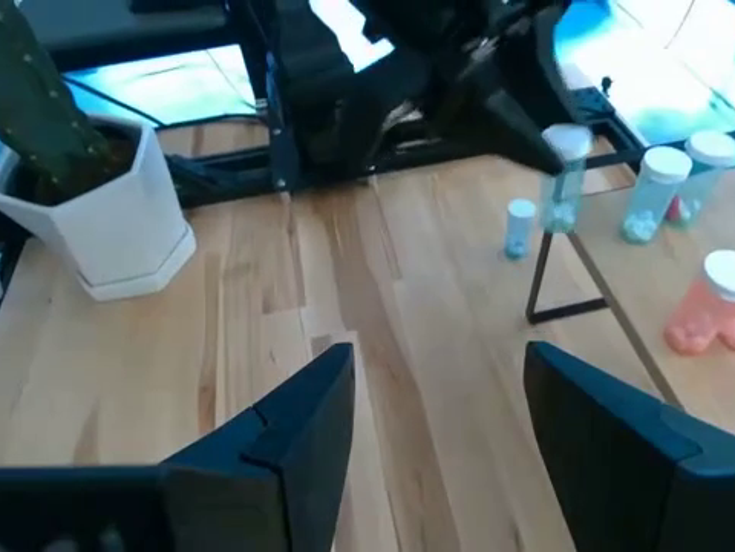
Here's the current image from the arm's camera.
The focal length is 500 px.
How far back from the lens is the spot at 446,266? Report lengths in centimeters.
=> 51.1 centimeters.
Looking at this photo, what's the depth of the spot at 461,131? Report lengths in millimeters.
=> 266 millimeters.
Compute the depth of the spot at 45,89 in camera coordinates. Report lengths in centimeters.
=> 38.2 centimeters.
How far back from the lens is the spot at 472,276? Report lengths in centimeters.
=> 49.9 centimeters.
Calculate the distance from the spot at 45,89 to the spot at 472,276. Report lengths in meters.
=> 0.391 meters.
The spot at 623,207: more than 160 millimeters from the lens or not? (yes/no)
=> Yes.
